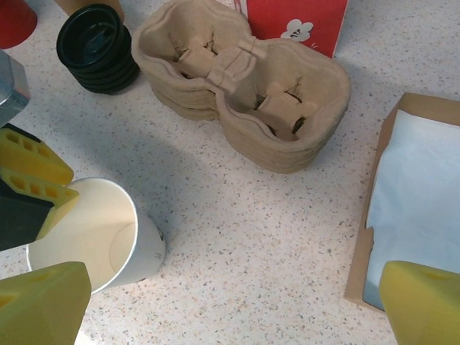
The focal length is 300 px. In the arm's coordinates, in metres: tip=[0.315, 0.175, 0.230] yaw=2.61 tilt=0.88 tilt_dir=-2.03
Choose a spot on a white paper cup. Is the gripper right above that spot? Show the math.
White paper cup: pixel (102, 234)
Where the gripper would land: (253, 291)
Error right in the image: about -0.156 m
Error up in the image: about 0.056 m
Image right, in the arm's axes = (cos(yaw), sin(yaw)) = (cos(2.61), sin(2.61)) = (-0.862, 0.507)
Image up, in the arm's axes = (-sin(yaw), cos(yaw)) = (-0.507, -0.862)
Move = error right * image right + error up * image up = -0.156 * (-0.862, 0.507) + 0.056 * (-0.507, -0.862) = (0.106, -0.127) m
Goal = tip + move = (0.315, 0.175) + (0.106, -0.127) = (0.421, 0.048) m
Length of the move = sqrt(0.106^2 + (-0.127)^2) = 0.165 m
Lined up (within 0.02 m)? 0.165 >= 0.02, so no
